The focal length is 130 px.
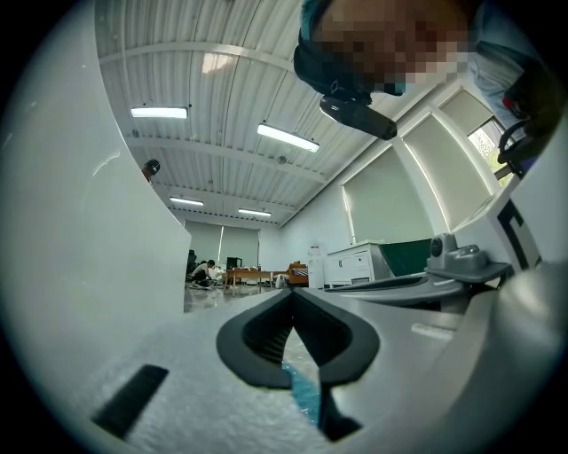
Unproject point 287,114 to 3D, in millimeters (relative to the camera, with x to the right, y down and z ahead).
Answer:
(-14, -2139, 2121)

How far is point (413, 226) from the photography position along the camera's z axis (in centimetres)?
175.4

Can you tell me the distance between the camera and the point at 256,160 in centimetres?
279.5

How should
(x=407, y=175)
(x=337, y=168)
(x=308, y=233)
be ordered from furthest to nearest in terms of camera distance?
(x=308, y=233), (x=337, y=168), (x=407, y=175)

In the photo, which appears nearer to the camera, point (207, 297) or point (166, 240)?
point (166, 240)

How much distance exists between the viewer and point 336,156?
2990 millimetres

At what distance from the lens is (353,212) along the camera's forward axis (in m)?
2.949

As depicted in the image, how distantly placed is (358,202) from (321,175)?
51.33 inches

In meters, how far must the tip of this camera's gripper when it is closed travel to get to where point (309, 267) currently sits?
3.557

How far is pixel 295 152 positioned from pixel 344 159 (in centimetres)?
127.1

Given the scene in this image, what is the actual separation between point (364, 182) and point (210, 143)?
355.1 cm

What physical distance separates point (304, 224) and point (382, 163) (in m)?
2.943

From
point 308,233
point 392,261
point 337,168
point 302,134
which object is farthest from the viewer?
point 308,233

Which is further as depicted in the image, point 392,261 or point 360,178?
point 360,178

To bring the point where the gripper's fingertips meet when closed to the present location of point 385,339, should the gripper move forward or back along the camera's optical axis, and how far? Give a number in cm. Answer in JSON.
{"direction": "back", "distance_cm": 6.5}

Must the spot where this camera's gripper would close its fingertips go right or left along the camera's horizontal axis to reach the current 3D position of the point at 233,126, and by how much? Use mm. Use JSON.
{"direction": "left", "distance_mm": 1106}

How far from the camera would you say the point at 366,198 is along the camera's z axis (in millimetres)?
2655

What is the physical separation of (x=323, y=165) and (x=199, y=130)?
117.81 inches

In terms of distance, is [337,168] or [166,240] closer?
[166,240]

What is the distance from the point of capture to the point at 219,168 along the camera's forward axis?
323.9 cm

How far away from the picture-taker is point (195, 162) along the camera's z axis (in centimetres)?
292.7

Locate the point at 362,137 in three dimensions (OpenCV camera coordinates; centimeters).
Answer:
(164.6, -200.9, 247.4)

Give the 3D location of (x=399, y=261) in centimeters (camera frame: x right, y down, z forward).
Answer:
(132.1, 40.1, 132.1)

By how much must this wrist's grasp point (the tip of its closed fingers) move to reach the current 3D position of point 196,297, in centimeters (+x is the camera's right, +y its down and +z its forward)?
(-127.1, 90.9, 141.3)

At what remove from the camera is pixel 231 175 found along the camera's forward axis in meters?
3.483

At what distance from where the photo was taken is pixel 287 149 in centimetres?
282.1

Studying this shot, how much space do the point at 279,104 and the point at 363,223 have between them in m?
2.876
